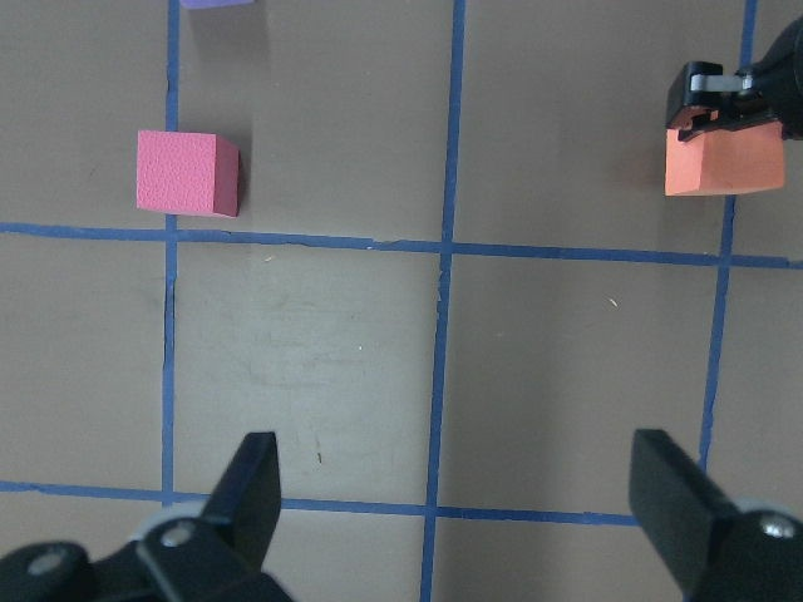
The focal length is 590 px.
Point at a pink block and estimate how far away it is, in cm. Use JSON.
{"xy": [185, 169], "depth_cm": 44.6}
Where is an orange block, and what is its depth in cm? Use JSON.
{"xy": [720, 162], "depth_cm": 42.8}
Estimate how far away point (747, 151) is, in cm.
42.3
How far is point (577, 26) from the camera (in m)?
0.487
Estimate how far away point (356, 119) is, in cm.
49.8
